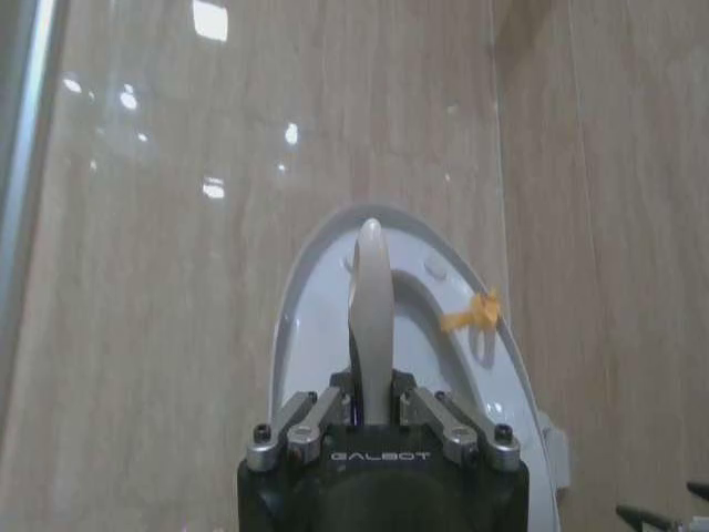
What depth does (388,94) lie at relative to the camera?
967mm

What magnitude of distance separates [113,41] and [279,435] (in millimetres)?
849

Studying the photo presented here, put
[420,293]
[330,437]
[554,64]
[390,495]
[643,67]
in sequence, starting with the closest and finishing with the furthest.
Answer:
[390,495]
[330,437]
[420,293]
[643,67]
[554,64]

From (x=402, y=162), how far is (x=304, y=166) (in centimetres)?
26.6

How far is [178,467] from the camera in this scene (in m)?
0.620

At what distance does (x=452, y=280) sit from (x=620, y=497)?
486mm

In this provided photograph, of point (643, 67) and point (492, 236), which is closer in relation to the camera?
point (643, 67)

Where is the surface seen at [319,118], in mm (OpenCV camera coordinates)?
(-93, -283, 874)

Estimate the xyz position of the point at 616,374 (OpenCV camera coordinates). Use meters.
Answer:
(0.515, 0.150, 0.712)

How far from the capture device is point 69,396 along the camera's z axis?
1.910 ft

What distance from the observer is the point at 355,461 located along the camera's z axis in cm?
11.8

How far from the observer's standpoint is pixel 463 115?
3.453 ft

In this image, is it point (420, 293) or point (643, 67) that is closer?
point (420, 293)

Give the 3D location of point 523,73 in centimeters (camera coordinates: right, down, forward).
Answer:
(47.2, -42.7, 102.0)

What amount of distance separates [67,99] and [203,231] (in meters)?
0.300

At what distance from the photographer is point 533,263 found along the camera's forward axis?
935 millimetres

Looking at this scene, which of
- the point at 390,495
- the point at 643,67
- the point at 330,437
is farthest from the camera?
the point at 643,67

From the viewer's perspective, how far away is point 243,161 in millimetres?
776

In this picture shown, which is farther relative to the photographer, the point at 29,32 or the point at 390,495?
the point at 29,32

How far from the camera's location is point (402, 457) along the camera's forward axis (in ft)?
0.394

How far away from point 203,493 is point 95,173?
1.567ft

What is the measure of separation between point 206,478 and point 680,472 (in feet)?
2.644

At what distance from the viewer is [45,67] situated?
0.642 meters
